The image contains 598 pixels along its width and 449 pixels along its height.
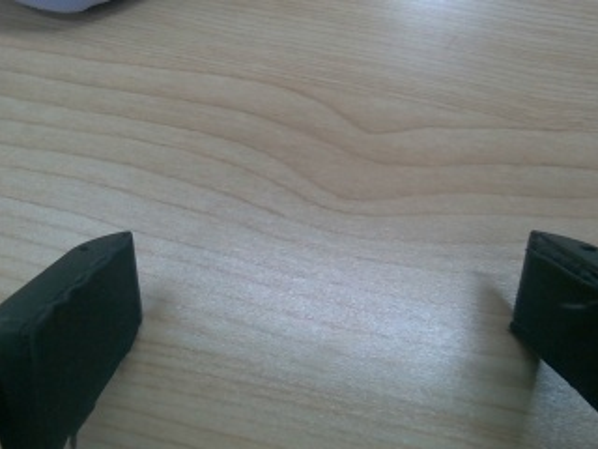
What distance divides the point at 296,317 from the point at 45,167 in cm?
8.5

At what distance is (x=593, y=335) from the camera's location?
0.224 ft

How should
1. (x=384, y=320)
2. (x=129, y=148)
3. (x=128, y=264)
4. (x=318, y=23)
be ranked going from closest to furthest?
(x=128, y=264) < (x=384, y=320) < (x=129, y=148) < (x=318, y=23)

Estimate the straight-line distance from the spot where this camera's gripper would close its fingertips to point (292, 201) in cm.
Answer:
1.5

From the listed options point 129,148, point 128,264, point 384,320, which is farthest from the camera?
point 129,148

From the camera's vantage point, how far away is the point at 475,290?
0.103 m

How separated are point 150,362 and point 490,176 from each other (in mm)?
104

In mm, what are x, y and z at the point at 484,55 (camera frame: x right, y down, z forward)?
(64, -58, 141)

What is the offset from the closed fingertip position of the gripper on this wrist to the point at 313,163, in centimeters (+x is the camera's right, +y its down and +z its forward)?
(-0.3, -2.4, 0.6)

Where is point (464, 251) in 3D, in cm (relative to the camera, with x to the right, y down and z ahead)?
(4.3, 0.7, 10.7)

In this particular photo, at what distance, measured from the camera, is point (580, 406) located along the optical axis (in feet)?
0.304

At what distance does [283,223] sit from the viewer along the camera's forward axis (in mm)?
110

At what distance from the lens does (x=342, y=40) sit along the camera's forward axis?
0.143 metres

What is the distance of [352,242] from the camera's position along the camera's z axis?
10.8 centimetres

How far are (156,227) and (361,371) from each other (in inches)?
2.53

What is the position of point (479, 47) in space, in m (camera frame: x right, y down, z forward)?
(0.063, -0.062, 0.142)

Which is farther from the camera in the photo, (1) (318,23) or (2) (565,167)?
(1) (318,23)

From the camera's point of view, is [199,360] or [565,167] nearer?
[199,360]

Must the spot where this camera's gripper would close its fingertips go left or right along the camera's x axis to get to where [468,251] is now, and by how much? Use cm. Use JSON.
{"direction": "right", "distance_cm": 3.8}

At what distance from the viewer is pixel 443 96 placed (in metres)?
0.132

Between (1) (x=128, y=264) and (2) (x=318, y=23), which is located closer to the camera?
(1) (x=128, y=264)

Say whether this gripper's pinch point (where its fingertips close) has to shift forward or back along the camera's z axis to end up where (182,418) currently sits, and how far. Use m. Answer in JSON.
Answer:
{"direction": "back", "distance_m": 0.023}

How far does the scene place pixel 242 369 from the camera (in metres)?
0.094

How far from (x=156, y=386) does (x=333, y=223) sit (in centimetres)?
5.9

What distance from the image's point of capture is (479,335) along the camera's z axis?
99 millimetres

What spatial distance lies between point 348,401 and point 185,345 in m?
0.040

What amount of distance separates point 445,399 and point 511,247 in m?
0.043
